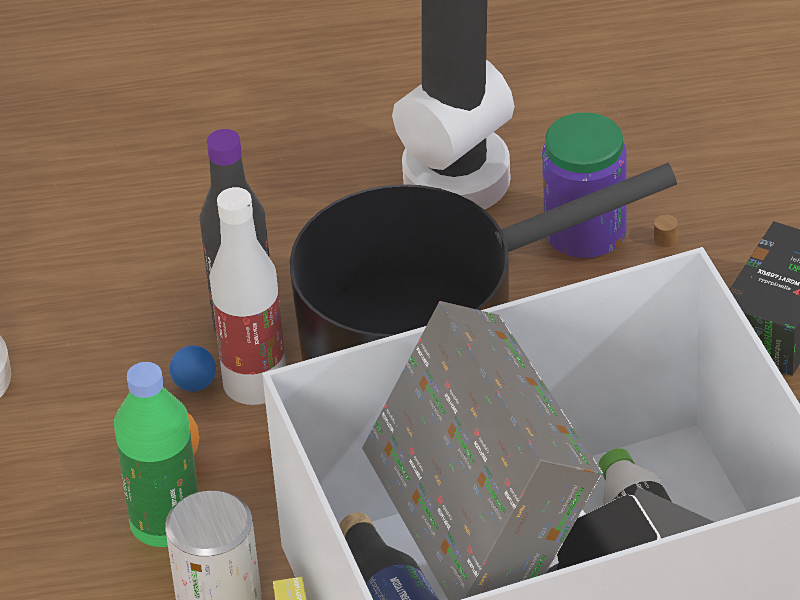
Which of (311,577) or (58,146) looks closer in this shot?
(311,577)

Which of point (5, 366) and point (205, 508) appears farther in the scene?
point (5, 366)

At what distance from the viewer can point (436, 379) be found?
2.767m

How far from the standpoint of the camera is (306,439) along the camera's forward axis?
9.421 ft

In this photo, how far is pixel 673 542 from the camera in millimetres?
2654

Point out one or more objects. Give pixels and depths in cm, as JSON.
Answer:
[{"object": "box", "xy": [479, 456], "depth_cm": 268.8}, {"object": "cylinder", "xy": [665, 230], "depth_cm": 319.2}]

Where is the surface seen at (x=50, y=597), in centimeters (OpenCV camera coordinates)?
(-30.6, 26.0, 293.1)

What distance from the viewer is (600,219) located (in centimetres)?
316.2

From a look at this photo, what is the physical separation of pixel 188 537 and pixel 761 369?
502 millimetres

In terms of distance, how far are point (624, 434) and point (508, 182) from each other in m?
0.363

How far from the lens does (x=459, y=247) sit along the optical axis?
3.146m

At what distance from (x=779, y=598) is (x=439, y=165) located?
653 millimetres

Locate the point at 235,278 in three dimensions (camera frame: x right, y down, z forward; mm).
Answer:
(-146, -19, 2981)

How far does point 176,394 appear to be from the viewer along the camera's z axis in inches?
122.04

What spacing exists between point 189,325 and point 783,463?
2.085 feet

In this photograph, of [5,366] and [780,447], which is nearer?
[780,447]

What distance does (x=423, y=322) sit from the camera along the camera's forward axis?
3.145m

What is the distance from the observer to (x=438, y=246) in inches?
124.39
